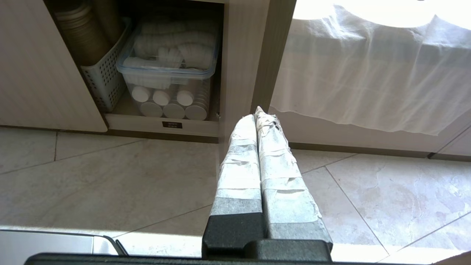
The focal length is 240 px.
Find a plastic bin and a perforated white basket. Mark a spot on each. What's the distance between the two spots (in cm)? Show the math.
Plastic bin: pixel (167, 61), depth ≈ 78.3 cm
Perforated white basket: pixel (105, 80), depth ≈ 80.6 cm
Difference across the image ≈ 22.8 cm
Depth difference = 80.6 - 78.3 = 2.3 cm
Straight-line distance = √(difference across the image² + depth difference²) = √(22.8² + 2.3²) = 22.9 cm
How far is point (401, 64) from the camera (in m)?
0.63
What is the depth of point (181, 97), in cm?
80.4
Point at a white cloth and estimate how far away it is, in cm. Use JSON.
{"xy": [373, 76], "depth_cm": 64.9}
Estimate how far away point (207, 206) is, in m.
0.76
